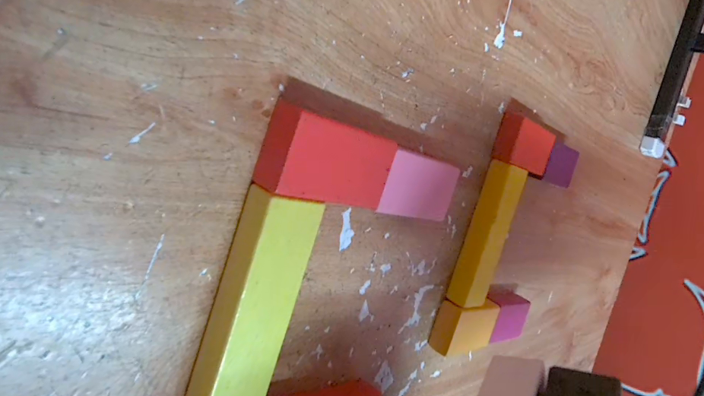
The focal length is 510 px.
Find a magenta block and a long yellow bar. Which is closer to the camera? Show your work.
Magenta block: at (566, 159), depth ≈ 38.4 cm
Long yellow bar: at (277, 226), depth ≈ 18.7 cm
Depths: 18.7 < 38.4
Closer to the camera: long yellow bar
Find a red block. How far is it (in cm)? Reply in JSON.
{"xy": [328, 163], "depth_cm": 19.5}
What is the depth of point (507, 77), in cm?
31.4
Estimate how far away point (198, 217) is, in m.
0.176
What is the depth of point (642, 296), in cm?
77.1
